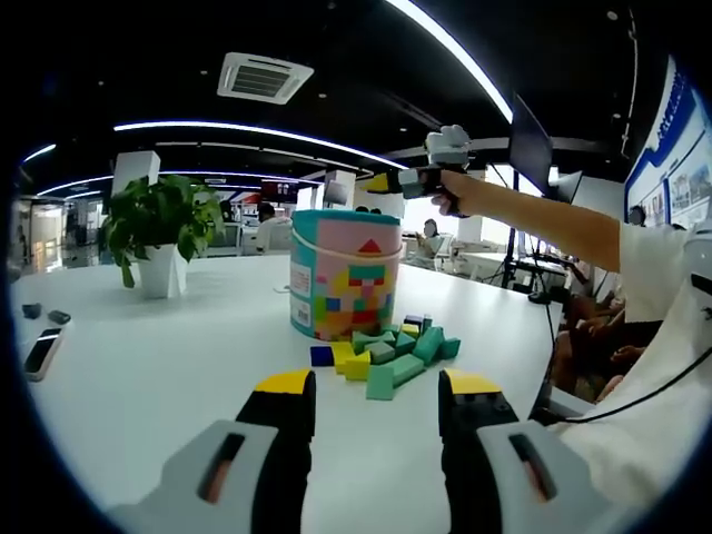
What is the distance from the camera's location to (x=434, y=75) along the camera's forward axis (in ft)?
6.717

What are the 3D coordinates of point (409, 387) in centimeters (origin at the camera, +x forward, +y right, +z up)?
(25.7, 4.6, -14.2)

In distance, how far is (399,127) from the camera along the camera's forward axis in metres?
3.805

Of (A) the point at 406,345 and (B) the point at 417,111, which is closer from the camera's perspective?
(A) the point at 406,345

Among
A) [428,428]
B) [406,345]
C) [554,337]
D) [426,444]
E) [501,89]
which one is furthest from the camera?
[501,89]

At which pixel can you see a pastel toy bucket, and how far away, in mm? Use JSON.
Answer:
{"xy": [345, 273], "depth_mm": 337}

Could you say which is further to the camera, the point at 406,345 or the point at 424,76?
the point at 424,76

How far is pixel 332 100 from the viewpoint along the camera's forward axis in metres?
2.859

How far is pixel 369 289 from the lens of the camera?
0.354 m

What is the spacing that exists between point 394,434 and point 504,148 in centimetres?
477.2

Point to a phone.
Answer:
[42,350]

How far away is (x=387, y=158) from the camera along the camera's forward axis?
5.255m

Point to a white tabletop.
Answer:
(145, 367)

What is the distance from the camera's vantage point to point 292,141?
14.929 ft

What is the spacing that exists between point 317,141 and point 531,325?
4540 millimetres

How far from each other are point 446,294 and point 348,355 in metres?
0.487

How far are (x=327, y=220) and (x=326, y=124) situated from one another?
14.393ft

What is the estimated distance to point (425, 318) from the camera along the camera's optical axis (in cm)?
40.3

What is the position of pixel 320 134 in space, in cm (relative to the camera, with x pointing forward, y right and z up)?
(418.1, -105.5, 280.7)

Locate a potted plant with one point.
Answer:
[161, 234]

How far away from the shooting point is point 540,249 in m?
1.524
